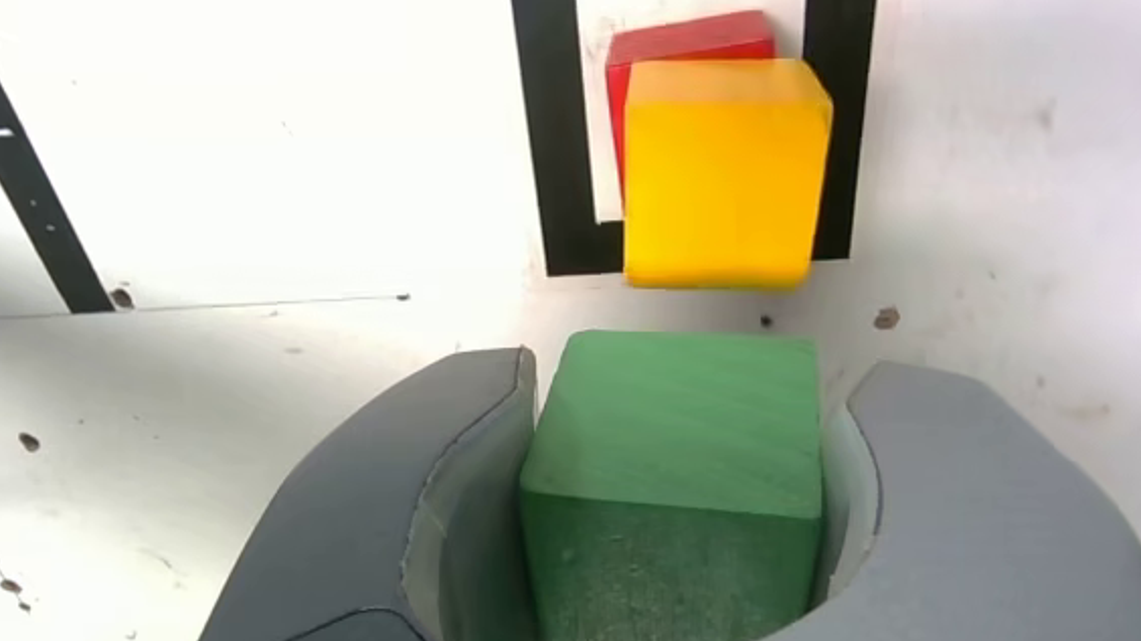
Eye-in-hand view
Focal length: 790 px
If a waterline drawn on the image rose steadily from its bottom edge, which of the yellow cube at (727, 136) or the red cube at (727, 35) would it reach first?
the yellow cube

Of the statements the black strip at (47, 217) is nearer or the yellow cube at (727, 136) is nearer, regarding closeness to the lens, which one is an error?
the black strip is nearer

Is the claim 'the yellow cube at (727, 136) is nearer the camera than the black strip' false?
no

In a horizontally flipped copy of this photo, is the red cube at (727, 35) to the right or left of the black strip?
left

If y coordinates were measured upward from the bottom edge of the photo, which of the red cube at (727, 35) or the black strip would have the larger y?
the red cube

Is more or less of the black strip found on the photo's right half than on its left half?
less

